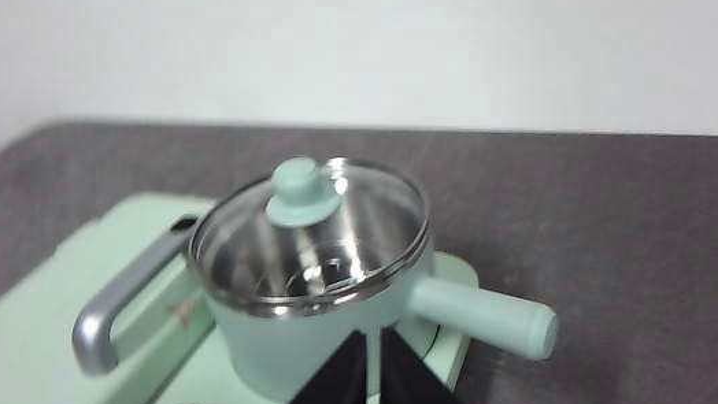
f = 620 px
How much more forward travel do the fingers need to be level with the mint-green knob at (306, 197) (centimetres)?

That'd be 24.3 cm.

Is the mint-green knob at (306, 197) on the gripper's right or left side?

Left, judging by the image.

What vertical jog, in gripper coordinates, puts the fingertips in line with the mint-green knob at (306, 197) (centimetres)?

It's 6.0 cm down.

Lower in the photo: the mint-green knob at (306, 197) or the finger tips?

In the photo, the finger tips appear lower than the mint-green knob at (306, 197).

